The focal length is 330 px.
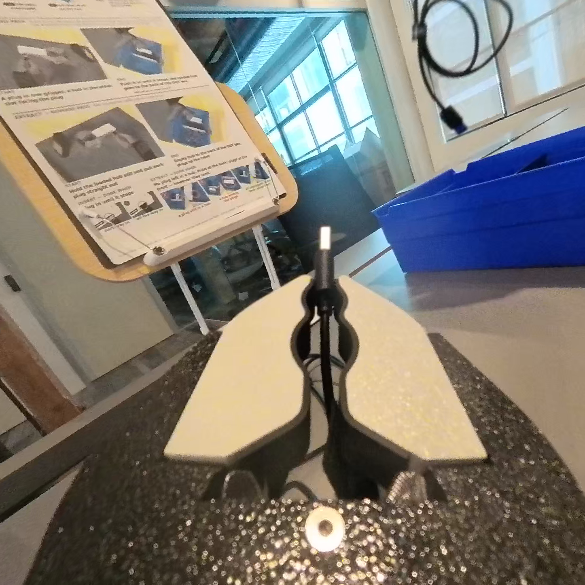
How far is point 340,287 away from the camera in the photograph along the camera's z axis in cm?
11.5

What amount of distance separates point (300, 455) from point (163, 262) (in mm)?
394

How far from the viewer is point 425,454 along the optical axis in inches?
2.39

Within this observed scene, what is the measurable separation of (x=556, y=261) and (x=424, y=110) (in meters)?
4.555

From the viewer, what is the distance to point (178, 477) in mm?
61

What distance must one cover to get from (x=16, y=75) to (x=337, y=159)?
1.240 metres

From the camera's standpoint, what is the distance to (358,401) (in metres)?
0.073

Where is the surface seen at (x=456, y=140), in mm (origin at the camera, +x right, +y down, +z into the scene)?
(2037, -1872, 3886)

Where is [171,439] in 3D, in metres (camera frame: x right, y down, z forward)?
(-0.024, 0.030, 0.068)

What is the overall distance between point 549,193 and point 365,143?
14.173 feet

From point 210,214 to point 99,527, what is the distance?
44.6 cm

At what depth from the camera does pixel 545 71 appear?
3045mm

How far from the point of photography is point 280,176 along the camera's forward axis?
1.807 ft

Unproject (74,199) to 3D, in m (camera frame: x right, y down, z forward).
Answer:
(-0.246, -0.106, 0.401)

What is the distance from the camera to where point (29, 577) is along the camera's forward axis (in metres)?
0.051

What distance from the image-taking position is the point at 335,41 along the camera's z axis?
4472 millimetres

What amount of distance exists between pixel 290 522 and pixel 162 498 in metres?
0.024

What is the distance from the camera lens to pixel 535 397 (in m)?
0.185
